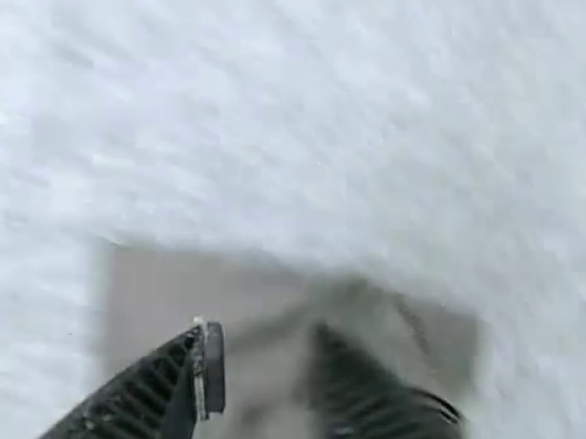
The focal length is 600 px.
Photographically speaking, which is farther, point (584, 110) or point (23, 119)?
point (584, 110)

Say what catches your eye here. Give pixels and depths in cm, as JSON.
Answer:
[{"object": "dark shirt", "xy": [290, 303], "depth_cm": 28.8}]

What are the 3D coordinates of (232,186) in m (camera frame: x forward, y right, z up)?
(0.286, -0.029, 0.016)

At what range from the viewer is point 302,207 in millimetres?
292

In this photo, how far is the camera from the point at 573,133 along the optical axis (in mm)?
327

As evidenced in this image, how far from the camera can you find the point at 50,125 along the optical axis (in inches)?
10.82

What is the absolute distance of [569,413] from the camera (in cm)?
31.5

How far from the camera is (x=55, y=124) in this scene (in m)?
0.275

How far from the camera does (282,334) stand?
11.31 inches

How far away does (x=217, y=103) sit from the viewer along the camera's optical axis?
0.942 feet

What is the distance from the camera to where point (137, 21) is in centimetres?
28.2

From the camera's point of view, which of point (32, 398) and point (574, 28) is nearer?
point (32, 398)

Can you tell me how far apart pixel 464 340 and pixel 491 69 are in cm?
13.9

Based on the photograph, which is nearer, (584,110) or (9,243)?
(9,243)

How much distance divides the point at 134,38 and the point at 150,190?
0.235 feet

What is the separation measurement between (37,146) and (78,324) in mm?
86

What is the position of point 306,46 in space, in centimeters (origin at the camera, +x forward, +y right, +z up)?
(29.8, 0.6, 8.4)
